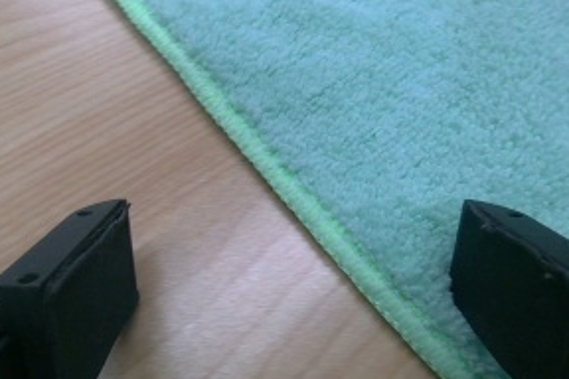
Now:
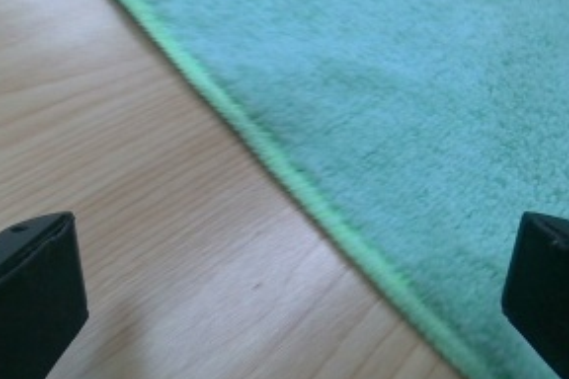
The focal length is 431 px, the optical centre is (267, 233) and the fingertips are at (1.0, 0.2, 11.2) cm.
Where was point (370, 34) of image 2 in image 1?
out of view
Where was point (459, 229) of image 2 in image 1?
[404, 179]
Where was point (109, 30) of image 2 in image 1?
out of view
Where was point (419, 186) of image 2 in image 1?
[367, 130]
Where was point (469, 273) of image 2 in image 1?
[408, 225]
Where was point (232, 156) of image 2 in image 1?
[179, 103]
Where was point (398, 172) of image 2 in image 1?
[344, 115]
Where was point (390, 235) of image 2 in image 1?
[329, 181]
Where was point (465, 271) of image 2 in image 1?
[404, 223]
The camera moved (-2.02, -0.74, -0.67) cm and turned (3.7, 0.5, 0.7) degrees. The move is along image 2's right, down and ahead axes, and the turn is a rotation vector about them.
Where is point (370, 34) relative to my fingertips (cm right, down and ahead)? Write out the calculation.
Match in image 1: out of view, so can't triangulate
Depth ≈ 16.4 cm
Right of the camera = (x - centre x) * depth / focal length = (370 - 267) * 16.4 / 431 = 3.9 cm
Down from the camera = (y - centre y) * depth / focal length = (34 - 233) * 16.4 / 431 = -7.6 cm
From the fingertips = (right, down, depth) - fingertips = (3.9, -7.6, 16.4) - (1.0, 0.2, 11.2) = (2.9, -7.8, 5.2) cm
Between the fingers? no
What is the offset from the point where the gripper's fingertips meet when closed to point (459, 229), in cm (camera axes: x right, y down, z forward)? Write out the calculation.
Match in image 1: (404, 179)
Lens distortion: small
Without the rotation = (404, 179) rotated by (-3.7, -0.5, -0.7) degrees = (399, 206)
Parallax in x = 399 - 459 = -60 px
Pixels from centre = 399 - 267 = 132 px
Depth = (focal length * move right - pixels from centre * move ahead) / parallax = (431 * (-2.02) - 132 * (-0.67)) / (-60) = (-870.62 - (-88.44)) / (-60) = -782.18 / (-60) = 13.0 cm
Right of the camera = (x - centre x) * depth / focal length = (459 - 267) * 13.0 / 431 = 5.8 cm
Down from the camera = (y - centre y) * depth / focal length = (229 - 233) * 13.0 / 431 = -0.1 cm
From the fingertips = (right, down, depth) - fingertips = (5.8, -0.1, 13.0) - (1.0, 0.2, 11.2) = (4.8, -0.3, 1.8) cm
Between the fingers? no
